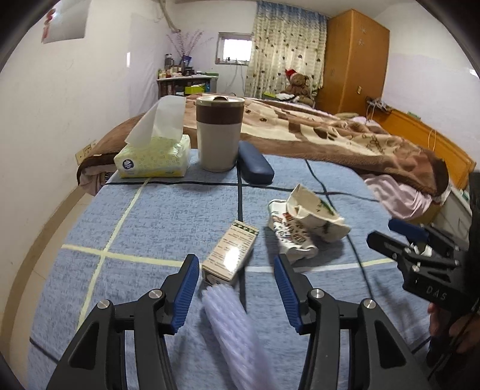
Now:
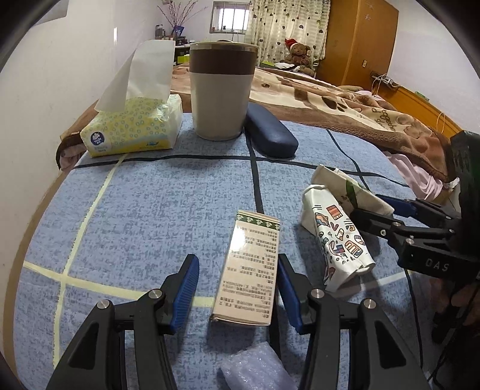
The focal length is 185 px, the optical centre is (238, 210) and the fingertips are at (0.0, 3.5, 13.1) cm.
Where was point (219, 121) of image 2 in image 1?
[216, 158]
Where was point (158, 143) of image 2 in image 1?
[174, 172]
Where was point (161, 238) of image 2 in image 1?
[176, 231]
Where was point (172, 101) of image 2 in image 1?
[184, 141]
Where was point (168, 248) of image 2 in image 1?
[180, 236]
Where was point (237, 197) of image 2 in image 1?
[226, 209]
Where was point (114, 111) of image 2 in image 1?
[142, 145]
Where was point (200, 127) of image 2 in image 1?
[203, 162]
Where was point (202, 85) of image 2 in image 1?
[204, 132]
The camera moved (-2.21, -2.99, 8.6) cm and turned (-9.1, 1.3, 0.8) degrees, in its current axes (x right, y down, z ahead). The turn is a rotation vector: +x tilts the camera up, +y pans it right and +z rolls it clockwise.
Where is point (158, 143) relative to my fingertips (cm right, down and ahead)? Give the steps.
In image 1: (174, 172)
Lens distortion: too large to triangulate
Depth ~ 19.8 cm
Right of the camera ~ -9.6 cm
Down from the camera ~ -8.1 cm
From the fingertips = (right, down, depth) - fingertips = (-9.6, -8.1, 19.8) - (0.0, 3.5, 13.1) = (-9.6, -11.6, 6.7) cm
Would closing now pinch that exact spot? no
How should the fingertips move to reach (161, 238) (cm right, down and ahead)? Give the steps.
In image 1: (176, 231)
Lens distortion: small
Without the rotation = (176, 231) rotated by (9.1, -1.3, -0.8) degrees = (172, 202)
Shift in y = 202 - 238 = -36 px
Pixels from centre = 202 - 210 = -8 px
Depth = (focal length * move down - pixels from centre * move ahead) / shift = (185 * (-2.99) - (-8) * 8.6) / (-36) = (-553.15 - (-68.8)) / (-36) = -484.35 / (-36) = 13.5 cm
Right of the camera ~ -5.9 cm
Down from the camera ~ 2.2 cm
From the fingertips = (right, down, depth) - fingertips = (-5.9, 2.2, 13.5) - (0.0, 3.5, 13.1) = (-5.9, -1.3, 0.4) cm
Would closing now pinch that exact spot? no
